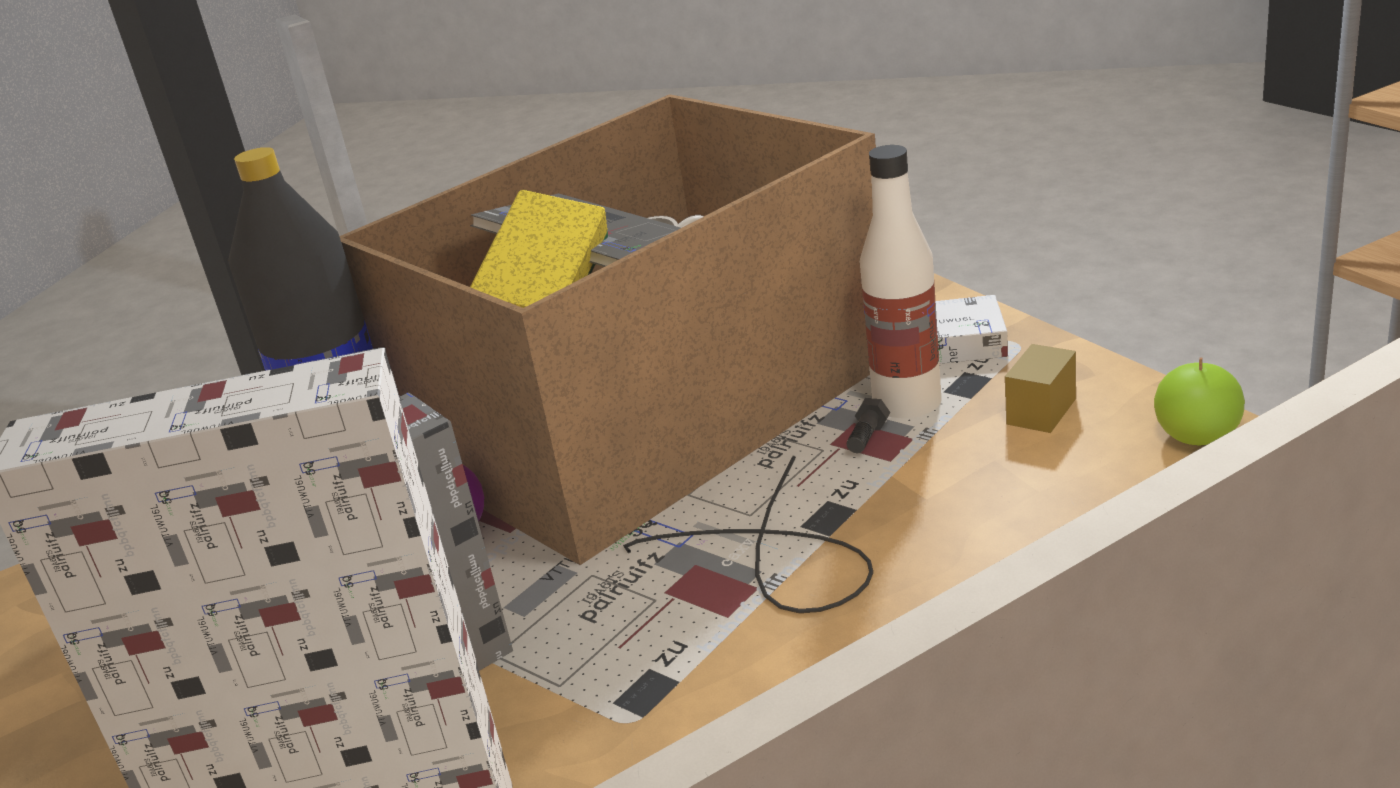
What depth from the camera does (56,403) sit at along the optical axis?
3.074 metres

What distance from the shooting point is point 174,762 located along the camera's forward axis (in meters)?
0.746

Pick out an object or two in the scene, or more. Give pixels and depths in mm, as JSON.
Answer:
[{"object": "bolt", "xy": [867, 423], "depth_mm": 1138}, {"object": "block", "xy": [1040, 388], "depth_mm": 1104}]

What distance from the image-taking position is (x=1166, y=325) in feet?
8.752

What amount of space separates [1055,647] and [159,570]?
44.2 cm

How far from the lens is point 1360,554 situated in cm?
61.2

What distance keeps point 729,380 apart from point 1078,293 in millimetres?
1892

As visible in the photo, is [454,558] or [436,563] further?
[454,558]

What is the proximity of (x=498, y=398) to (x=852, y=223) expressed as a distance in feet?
1.142

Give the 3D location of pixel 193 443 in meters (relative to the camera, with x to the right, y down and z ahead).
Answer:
(-0.244, 0.024, 0.656)

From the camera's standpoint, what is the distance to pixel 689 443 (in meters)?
1.102

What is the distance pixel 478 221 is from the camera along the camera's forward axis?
3.708 feet

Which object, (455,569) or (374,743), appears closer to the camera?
(374,743)

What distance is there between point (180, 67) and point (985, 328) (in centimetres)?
151.4

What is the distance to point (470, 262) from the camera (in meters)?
1.215

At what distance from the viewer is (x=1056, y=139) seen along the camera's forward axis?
3592 mm

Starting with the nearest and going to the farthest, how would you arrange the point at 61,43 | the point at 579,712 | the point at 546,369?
the point at 579,712 → the point at 546,369 → the point at 61,43

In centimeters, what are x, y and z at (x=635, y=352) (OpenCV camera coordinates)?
(-4.9, -3.1, 103.2)
